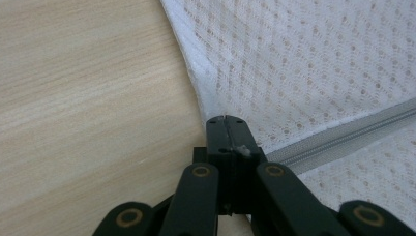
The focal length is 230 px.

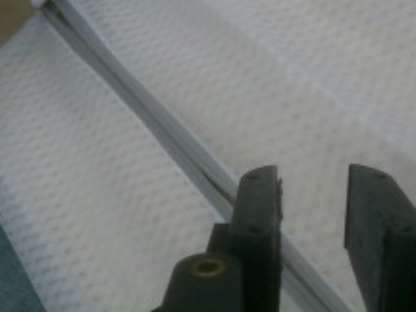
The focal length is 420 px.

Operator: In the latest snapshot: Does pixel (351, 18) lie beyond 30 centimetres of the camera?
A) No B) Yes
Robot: A)
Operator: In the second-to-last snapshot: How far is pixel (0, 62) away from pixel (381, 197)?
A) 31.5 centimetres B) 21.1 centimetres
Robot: B)
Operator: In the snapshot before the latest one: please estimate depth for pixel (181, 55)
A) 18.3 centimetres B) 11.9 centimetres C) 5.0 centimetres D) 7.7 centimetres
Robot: B)
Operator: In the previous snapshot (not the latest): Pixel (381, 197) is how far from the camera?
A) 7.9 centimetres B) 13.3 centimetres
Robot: B)
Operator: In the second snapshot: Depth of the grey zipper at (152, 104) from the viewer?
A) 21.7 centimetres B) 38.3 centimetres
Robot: A)
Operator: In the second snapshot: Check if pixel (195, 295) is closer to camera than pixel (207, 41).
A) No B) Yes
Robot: B)
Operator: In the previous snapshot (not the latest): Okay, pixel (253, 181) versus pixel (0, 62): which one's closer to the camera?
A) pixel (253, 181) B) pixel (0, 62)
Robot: A)
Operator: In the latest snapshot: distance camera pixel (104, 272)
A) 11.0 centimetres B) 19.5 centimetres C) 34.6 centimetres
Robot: B)
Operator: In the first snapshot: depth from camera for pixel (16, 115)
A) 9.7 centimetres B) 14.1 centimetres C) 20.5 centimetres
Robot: A)
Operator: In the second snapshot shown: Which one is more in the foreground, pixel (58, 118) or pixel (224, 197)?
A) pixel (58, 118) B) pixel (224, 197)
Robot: B)
